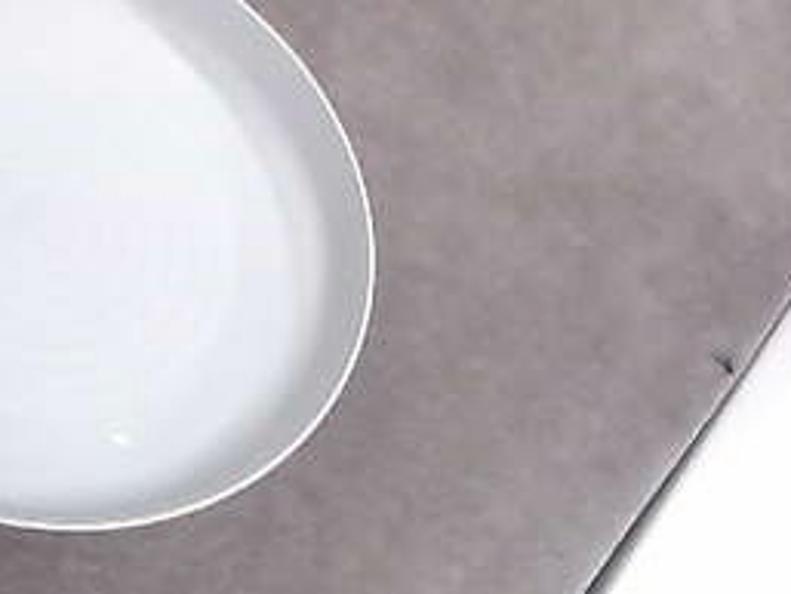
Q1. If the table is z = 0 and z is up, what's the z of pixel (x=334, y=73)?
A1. 0.0 centimetres

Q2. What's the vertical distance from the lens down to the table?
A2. 34.1 centimetres

